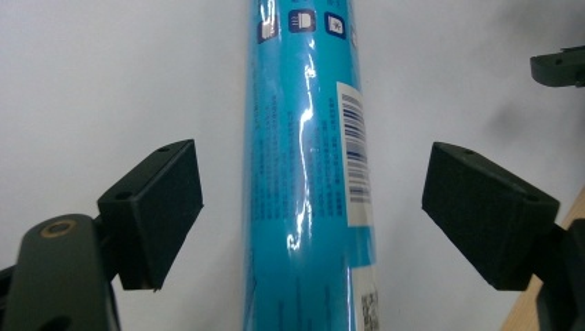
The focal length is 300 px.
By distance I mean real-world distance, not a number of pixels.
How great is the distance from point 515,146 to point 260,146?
165 millimetres

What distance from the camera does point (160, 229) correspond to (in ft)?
0.251

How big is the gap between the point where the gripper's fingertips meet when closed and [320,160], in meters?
0.013

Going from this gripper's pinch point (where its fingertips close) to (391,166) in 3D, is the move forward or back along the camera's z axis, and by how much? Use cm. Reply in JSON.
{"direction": "forward", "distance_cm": 7.0}

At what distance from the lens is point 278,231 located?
11.5 cm

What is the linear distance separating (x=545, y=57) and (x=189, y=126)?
195mm

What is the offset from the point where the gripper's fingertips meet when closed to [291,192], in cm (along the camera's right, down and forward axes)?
(-0.5, 1.5, 0.9)

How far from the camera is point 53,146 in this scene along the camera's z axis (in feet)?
0.550

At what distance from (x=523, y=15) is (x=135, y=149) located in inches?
10.88

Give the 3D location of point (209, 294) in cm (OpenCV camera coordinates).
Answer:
(-4.4, 6.7, 15.5)

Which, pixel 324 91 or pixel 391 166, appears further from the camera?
pixel 391 166

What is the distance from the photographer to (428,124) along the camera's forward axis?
0.610ft

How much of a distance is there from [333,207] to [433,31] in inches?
6.35

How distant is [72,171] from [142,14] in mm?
107

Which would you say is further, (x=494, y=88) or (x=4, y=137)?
(x=494, y=88)

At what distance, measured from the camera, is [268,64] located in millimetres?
135

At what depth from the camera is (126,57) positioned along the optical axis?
0.184 metres

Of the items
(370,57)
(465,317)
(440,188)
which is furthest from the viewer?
(370,57)

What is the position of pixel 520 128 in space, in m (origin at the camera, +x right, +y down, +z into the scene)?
(0.146, -0.024, 0.190)

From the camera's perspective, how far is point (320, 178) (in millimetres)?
118

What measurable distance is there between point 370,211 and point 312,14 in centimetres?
9.2

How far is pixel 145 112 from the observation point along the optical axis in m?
0.176

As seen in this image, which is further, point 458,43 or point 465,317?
point 458,43

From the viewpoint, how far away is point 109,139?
0.171 meters

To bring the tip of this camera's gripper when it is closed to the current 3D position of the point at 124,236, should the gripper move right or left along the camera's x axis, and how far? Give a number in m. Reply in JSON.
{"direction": "left", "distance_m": 0.044}

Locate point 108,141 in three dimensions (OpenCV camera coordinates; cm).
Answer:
(-10.6, -1.4, 17.1)

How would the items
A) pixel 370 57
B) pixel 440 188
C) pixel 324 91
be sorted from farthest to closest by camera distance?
pixel 370 57 → pixel 324 91 → pixel 440 188
